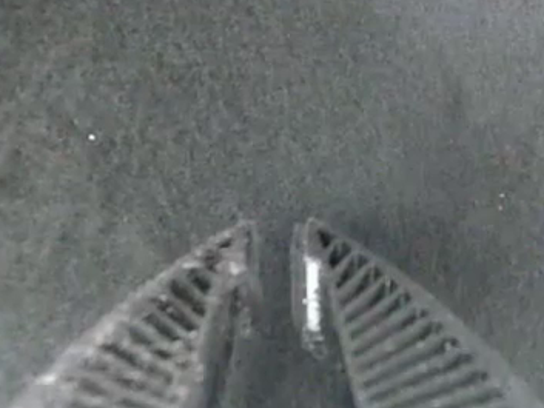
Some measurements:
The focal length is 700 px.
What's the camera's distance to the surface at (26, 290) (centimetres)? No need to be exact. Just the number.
14
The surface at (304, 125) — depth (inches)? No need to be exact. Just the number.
6
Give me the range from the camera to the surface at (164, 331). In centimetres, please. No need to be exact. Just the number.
11
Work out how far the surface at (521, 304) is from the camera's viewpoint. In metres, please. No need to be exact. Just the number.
0.17
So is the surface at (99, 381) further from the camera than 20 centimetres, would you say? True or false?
false
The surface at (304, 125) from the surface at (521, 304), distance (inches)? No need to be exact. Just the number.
3
